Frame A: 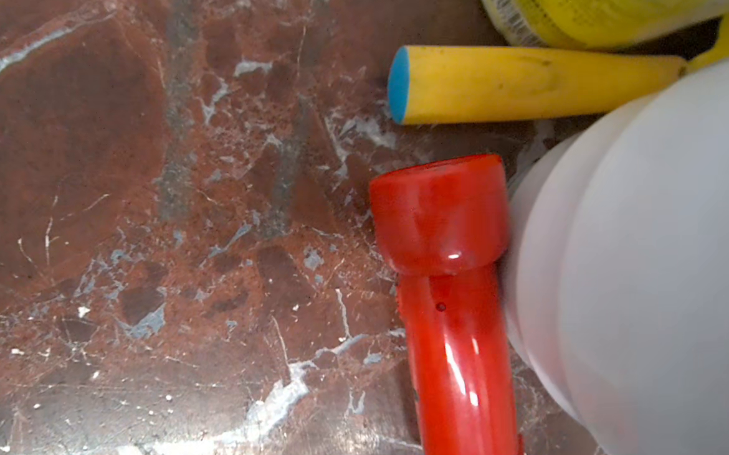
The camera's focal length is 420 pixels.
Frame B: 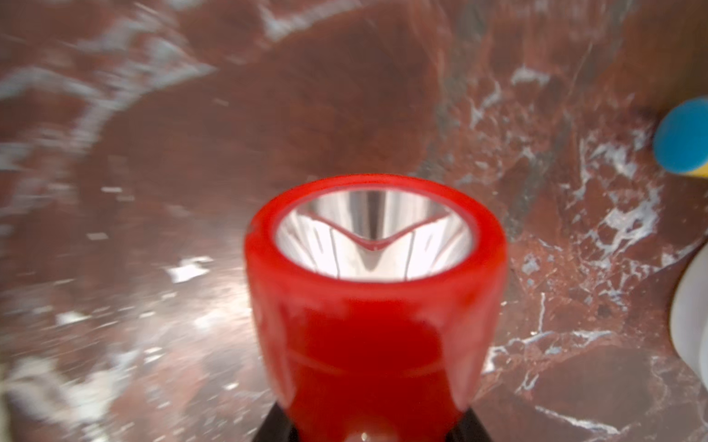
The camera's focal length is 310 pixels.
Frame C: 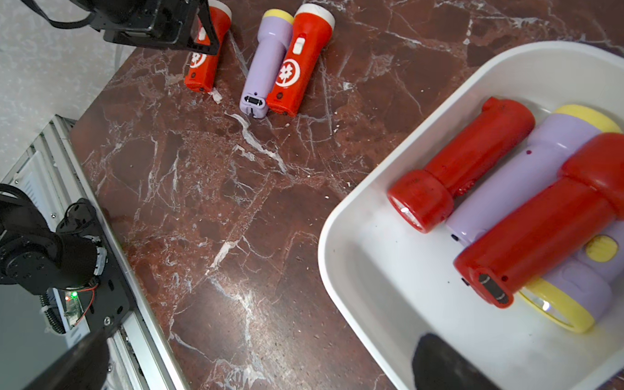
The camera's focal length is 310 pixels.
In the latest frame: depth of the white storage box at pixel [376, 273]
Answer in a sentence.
The white storage box at pixel [376, 273] sits 306 mm from the camera.

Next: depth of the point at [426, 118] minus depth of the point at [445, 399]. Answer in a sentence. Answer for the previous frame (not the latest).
The depth offset of the point at [426, 118] relative to the point at [445, 399] is 51 mm.

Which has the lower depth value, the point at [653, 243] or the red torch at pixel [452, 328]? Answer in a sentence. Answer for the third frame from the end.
Depth-wise, of the point at [653, 243] and the red torch at pixel [452, 328], the nearer is the point at [653, 243].

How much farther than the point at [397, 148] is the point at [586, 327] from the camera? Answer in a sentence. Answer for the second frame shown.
The depth of the point at [586, 327] exceeds that of the point at [397, 148] by 31 mm.

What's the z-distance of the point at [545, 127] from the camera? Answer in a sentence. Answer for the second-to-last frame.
The estimated depth of the point at [545, 127] from the camera is 117 mm.

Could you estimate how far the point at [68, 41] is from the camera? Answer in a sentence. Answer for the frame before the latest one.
The range from the camera to the point at [68, 41] is 101 mm.

